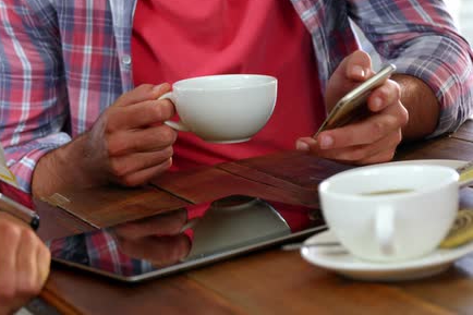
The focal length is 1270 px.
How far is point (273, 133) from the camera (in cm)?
164.4
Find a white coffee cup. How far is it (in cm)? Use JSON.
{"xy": [390, 209], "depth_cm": 91.8}
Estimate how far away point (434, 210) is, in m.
0.925
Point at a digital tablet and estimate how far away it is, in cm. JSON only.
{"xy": [178, 239], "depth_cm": 106.0}
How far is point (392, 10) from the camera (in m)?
1.625
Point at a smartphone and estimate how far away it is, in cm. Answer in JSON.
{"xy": [355, 100], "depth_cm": 125.6}
